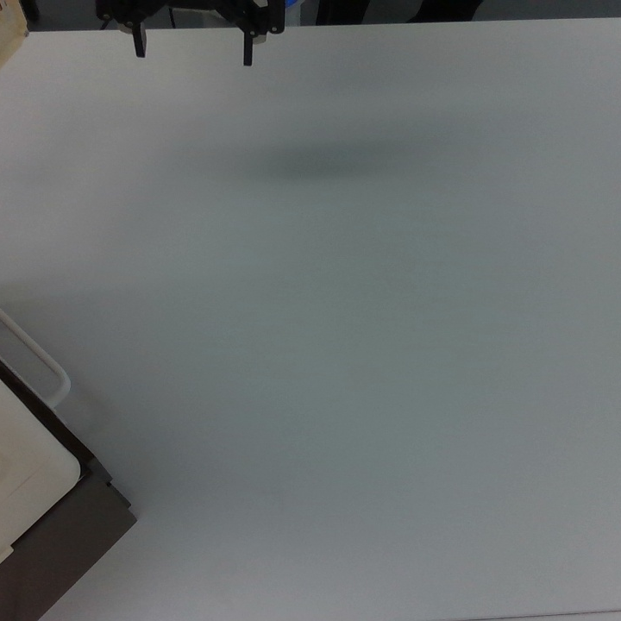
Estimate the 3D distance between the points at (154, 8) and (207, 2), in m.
0.04
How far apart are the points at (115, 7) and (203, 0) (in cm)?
8.0
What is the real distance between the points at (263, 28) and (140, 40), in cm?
10.6
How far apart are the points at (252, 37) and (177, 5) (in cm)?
7.0
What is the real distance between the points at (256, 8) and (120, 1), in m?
0.11
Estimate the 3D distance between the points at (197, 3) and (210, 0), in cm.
1.9
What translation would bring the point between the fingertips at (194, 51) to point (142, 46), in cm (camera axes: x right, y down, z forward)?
-4.2, 0.2, -1.9
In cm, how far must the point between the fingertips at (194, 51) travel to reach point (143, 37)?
4.6
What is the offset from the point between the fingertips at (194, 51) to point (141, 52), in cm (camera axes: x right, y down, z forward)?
-4.4, 0.5, -1.4
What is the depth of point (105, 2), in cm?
61.2
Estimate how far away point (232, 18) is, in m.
0.62
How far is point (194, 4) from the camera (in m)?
0.61
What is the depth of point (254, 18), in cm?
63.8
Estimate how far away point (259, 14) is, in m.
0.64
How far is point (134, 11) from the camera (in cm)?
62.2
